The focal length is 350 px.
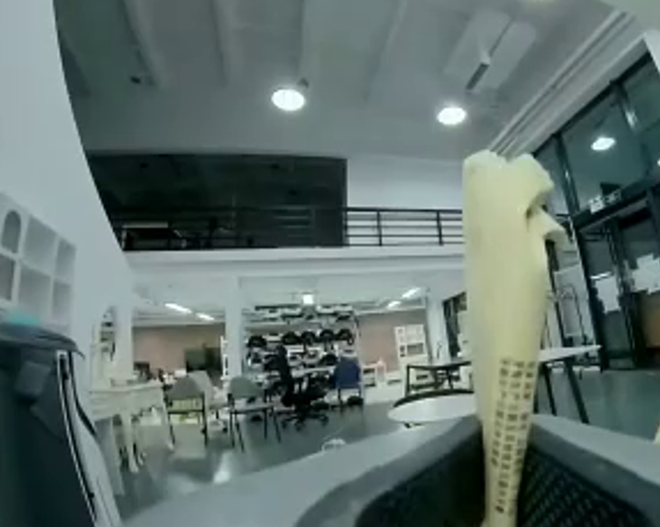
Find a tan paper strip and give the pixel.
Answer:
[504, 353]

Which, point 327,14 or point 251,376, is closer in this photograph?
point 327,14

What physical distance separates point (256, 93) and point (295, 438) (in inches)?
252.50

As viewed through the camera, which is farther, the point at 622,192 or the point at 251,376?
the point at 251,376

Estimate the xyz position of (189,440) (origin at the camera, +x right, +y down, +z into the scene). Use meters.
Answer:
(-1.984, 2.285, 4.652)

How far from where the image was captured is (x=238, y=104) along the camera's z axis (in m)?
7.17

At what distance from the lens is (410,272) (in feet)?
23.02

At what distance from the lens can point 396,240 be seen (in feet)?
23.55

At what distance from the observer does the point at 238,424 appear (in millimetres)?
5400

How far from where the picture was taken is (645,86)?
325.9 centimetres

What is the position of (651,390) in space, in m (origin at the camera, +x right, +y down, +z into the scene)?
(3.373, 1.557, 2.585)

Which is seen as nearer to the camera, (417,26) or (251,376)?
(417,26)

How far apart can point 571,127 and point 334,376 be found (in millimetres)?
6345

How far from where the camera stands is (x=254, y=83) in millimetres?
7214

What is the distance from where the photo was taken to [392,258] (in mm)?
6746

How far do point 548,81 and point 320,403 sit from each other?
6.76 m

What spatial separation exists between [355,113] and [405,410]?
694.9cm

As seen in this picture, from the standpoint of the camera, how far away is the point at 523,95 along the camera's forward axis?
18.552 ft
